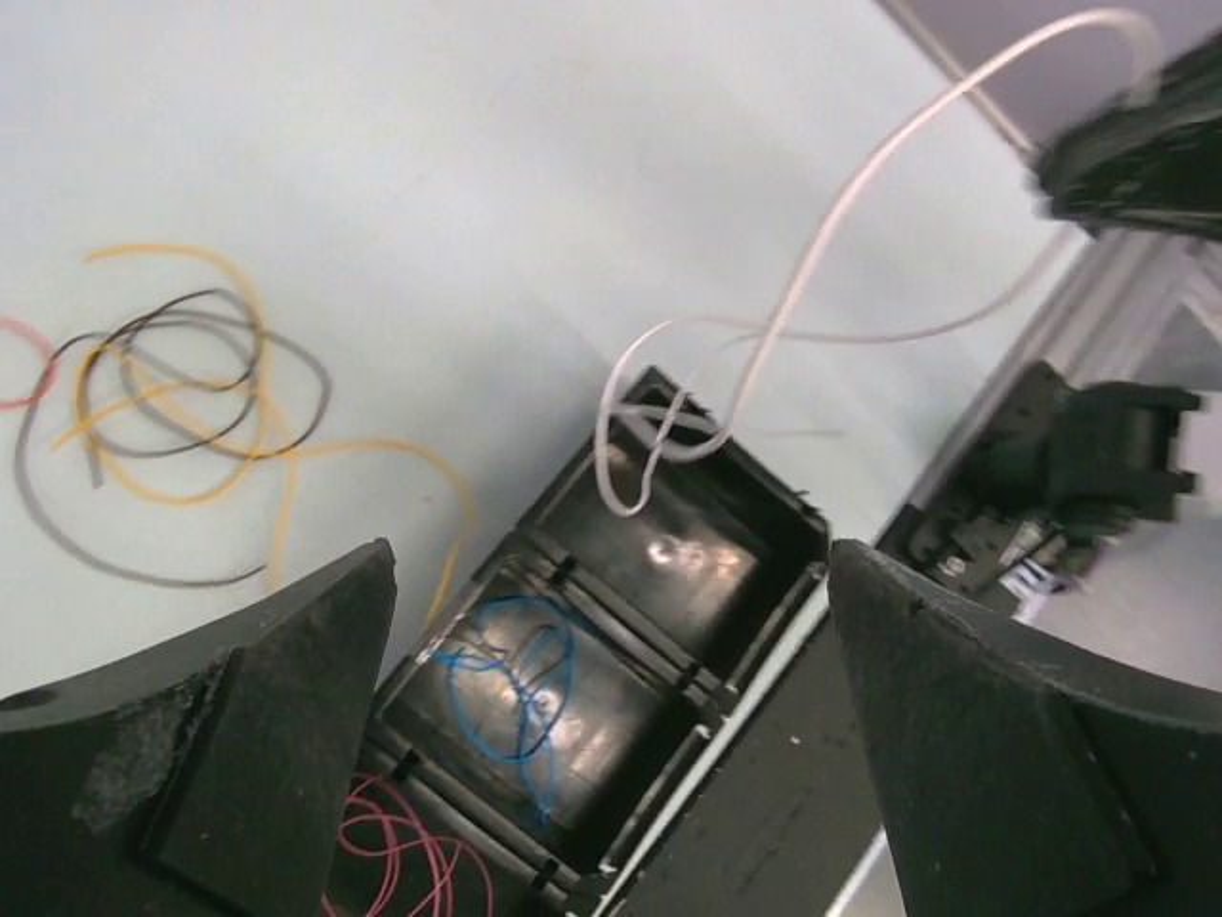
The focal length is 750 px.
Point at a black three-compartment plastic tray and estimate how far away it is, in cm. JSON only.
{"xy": [676, 597], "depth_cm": 48.3}
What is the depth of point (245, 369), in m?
0.43
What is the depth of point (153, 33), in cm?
44.4
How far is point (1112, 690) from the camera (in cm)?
7.3
